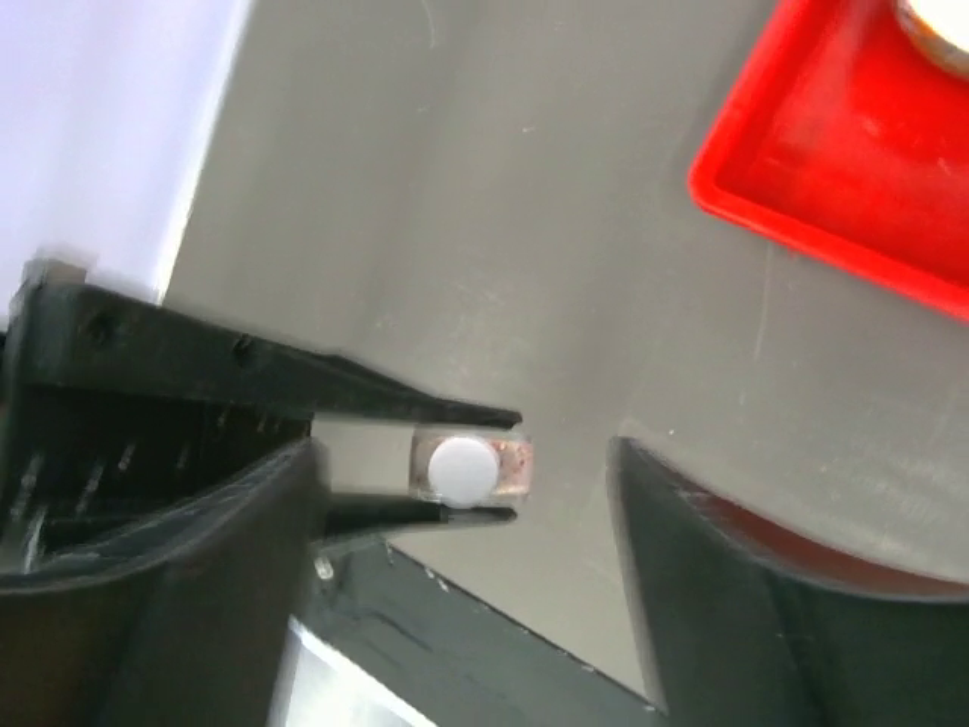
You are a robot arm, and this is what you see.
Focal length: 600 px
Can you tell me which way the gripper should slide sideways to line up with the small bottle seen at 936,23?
right

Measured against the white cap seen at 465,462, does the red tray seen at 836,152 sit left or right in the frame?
right

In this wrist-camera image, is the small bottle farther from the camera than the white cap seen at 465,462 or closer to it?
farther

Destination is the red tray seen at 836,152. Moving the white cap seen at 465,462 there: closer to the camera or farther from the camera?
farther

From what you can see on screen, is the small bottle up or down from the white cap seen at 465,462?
up

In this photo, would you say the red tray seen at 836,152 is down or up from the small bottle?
down

